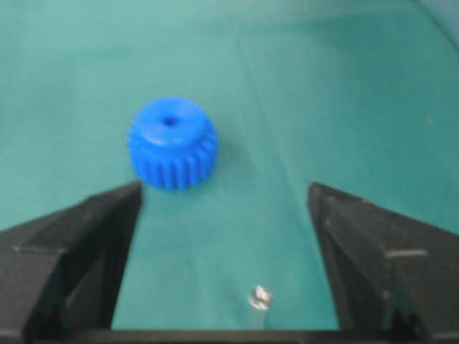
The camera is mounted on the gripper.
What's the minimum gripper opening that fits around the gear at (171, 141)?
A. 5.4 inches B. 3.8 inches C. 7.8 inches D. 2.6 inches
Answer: D
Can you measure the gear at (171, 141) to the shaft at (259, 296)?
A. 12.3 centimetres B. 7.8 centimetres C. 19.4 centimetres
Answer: A
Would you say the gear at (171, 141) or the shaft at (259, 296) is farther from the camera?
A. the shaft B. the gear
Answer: B
